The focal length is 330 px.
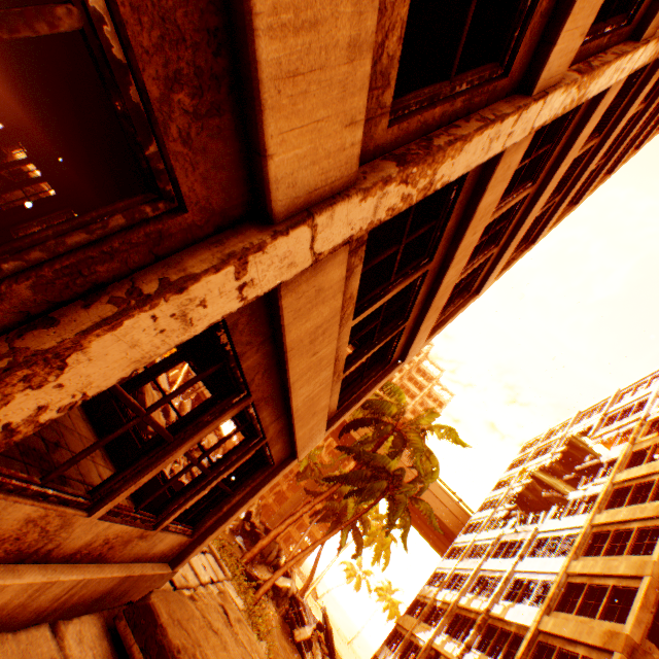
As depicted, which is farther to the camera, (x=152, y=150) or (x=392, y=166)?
(x=392, y=166)

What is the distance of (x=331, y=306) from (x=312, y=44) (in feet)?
6.17

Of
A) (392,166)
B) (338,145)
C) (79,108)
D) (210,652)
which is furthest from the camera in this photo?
(79,108)

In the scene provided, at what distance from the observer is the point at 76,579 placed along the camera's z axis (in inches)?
114

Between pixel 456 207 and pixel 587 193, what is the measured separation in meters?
10.3

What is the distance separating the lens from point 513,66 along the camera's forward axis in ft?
9.14

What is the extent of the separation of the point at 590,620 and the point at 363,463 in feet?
34.1

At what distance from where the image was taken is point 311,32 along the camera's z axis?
1.31 m

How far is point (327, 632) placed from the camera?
78.6ft

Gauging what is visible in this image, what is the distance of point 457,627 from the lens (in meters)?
21.1

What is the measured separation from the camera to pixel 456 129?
8.66ft

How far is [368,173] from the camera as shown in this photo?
2195 millimetres

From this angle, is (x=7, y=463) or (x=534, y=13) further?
(x=7, y=463)

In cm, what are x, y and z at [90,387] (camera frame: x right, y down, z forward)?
(-114, 28, 157)

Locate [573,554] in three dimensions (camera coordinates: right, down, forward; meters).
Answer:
(12.30, 11.36, 16.64)

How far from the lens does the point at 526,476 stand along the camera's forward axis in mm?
31531

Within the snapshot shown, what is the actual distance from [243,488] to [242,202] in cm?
501

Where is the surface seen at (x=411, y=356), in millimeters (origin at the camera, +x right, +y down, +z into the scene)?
(1839, 613, 7402)

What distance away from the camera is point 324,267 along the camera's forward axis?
8.11ft

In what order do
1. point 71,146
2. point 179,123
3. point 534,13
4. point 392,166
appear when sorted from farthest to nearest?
point 71,146, point 534,13, point 392,166, point 179,123

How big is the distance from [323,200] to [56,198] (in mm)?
11247

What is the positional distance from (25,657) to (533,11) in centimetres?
610

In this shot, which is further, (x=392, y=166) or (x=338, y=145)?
(x=392, y=166)
